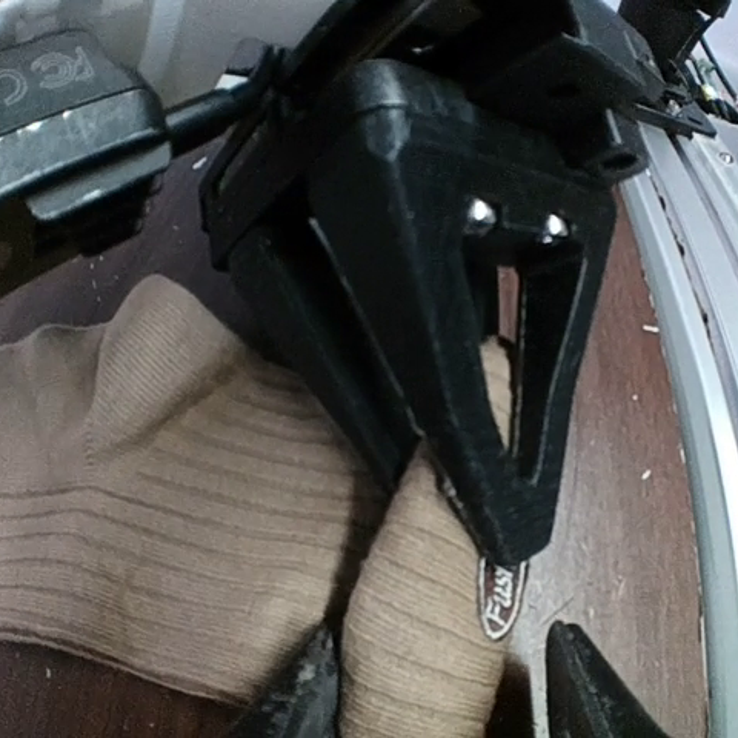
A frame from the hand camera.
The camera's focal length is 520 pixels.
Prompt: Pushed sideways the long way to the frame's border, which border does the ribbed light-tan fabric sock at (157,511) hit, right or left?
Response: right

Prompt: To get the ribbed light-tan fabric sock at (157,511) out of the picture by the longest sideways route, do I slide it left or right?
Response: right

